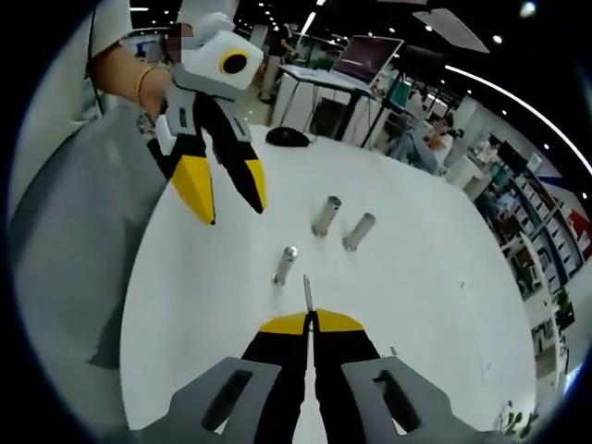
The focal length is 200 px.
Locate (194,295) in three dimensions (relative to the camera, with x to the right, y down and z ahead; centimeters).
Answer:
(-12.3, 7.8, 18.2)

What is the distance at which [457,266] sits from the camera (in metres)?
0.358

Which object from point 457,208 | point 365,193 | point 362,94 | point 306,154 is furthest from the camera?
point 457,208

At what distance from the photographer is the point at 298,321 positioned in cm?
9.6

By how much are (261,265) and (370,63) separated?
0.712 meters

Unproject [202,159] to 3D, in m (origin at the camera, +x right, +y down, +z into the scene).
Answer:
(-0.071, -0.045, 0.115)

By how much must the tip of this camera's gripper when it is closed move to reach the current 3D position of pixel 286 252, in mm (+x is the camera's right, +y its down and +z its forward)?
(-23, -36, 57)

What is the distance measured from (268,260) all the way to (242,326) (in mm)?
91

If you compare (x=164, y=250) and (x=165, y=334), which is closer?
(x=165, y=334)

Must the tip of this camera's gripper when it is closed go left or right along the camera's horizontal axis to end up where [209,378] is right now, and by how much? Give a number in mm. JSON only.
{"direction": "left", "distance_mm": 35}

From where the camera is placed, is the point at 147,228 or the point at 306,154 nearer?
the point at 147,228

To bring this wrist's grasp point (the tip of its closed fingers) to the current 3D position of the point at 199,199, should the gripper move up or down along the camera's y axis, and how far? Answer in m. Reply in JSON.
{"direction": "up", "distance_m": 0.077}

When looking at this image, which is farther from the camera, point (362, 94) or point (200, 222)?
point (362, 94)

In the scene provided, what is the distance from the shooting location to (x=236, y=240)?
24.5 cm

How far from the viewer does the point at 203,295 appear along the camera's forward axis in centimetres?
18.6

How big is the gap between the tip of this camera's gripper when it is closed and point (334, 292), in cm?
12.0

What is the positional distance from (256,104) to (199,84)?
3.308m

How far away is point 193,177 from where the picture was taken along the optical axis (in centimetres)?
10.6

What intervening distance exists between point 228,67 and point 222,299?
9.16 inches

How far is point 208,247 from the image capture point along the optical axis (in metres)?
0.226

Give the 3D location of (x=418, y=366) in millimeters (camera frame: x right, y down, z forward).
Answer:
(159, 201, 188)

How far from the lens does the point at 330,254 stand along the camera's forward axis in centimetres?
27.7

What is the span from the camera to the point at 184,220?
0.778ft

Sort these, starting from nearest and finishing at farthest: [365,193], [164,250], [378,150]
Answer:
[164,250]
[365,193]
[378,150]

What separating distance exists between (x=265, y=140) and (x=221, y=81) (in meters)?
0.318

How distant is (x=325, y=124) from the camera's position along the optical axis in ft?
7.745

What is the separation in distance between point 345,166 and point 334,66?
604 mm
